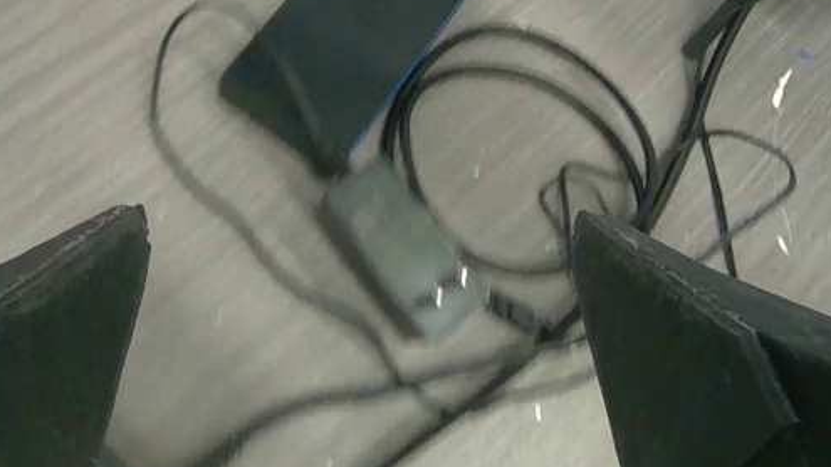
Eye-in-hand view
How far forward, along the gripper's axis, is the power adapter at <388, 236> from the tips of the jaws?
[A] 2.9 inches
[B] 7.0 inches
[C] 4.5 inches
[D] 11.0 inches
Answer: A
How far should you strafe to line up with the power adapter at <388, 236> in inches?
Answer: right 0.4 inches
